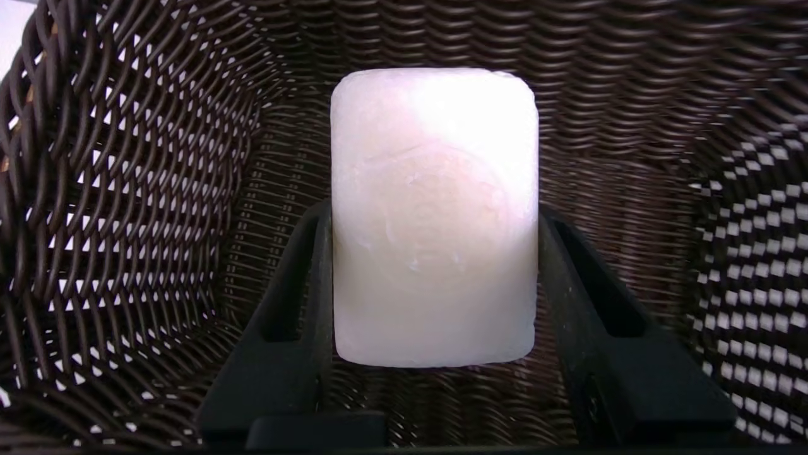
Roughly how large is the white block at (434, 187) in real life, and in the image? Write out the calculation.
Real size ≈ 11.2 cm
Edge pixels: (434, 69), (434, 366)
Size in pixels = 366 - 69 = 297 px
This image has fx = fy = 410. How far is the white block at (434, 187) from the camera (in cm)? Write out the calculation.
Depth = focal length × real size / size in pixels = 410 × 11.2 / 297 = 15.5 cm
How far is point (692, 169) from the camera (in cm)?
20.8
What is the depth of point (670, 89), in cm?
16.7
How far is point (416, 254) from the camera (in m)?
0.15
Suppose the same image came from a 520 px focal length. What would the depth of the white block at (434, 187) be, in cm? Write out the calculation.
Depth = focal length × real size / size in pixels = 520 × 11.2 / 297 = 19.6 cm
